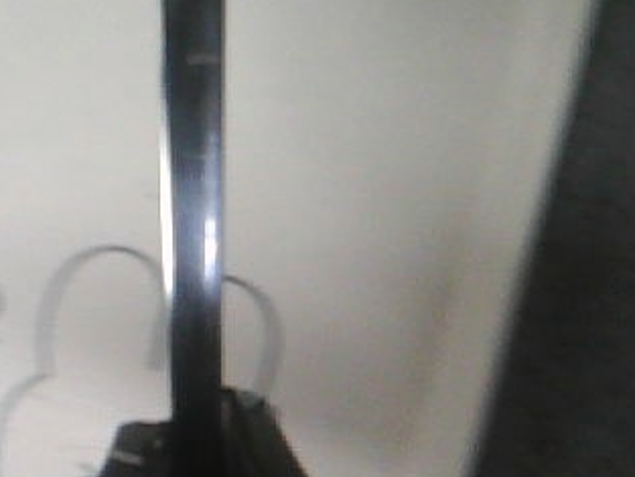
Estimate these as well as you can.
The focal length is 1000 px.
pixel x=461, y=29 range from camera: 20.1 cm
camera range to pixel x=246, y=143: 20.2 cm
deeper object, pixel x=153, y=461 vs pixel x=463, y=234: pixel x=463, y=234
